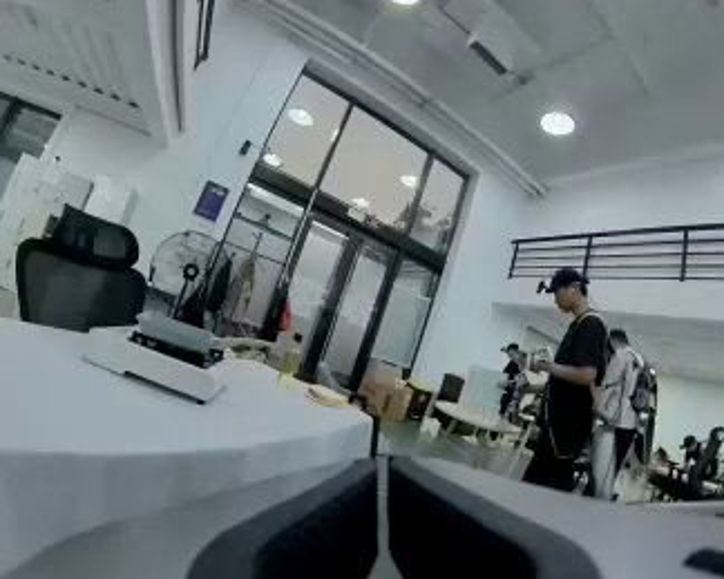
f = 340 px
3D dist the surface at <282, 88> to the surface at <416, 36> (meters):
2.2
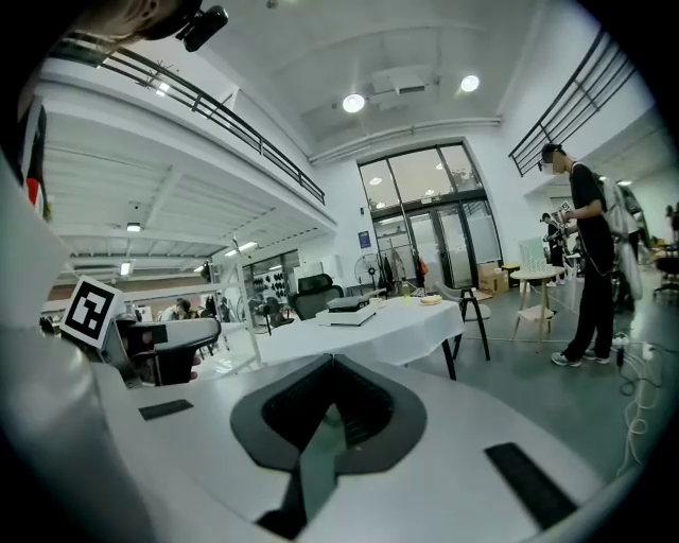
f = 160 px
3D dist the surface at <319, 213> to the surface at <239, 263> (meters):
2.6
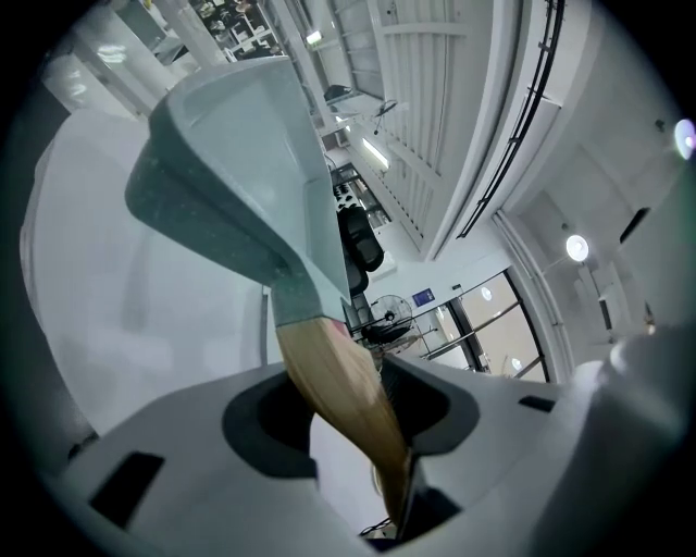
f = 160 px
3D dist the surface at <397, 339> to the surface at <373, 197> (meters):
4.0
